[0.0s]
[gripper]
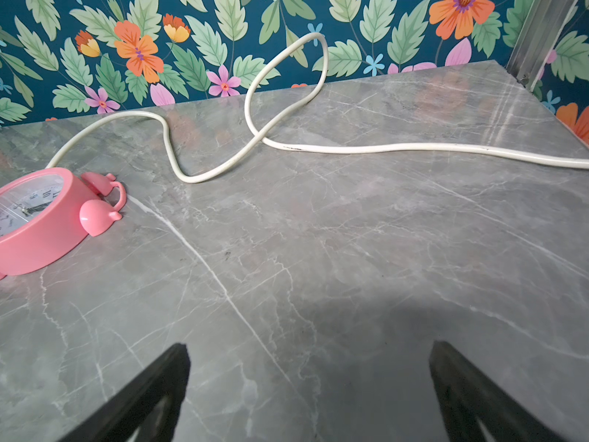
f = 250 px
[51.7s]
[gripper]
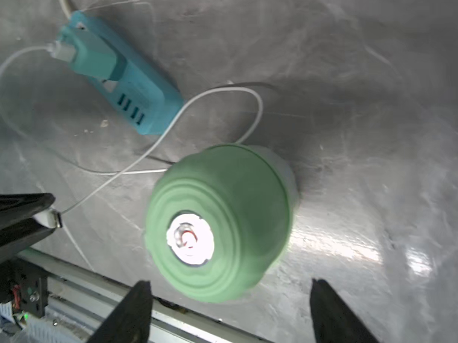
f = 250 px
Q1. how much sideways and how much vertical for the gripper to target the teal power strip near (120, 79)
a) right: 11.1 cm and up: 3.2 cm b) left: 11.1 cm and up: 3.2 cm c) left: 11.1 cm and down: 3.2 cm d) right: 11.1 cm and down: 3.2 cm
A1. b

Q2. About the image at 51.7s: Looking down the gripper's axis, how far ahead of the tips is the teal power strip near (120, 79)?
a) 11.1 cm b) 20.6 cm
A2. b

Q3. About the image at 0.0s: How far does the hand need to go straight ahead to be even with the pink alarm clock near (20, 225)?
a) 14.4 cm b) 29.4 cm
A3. a

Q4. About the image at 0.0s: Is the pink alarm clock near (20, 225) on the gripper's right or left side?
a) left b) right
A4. a

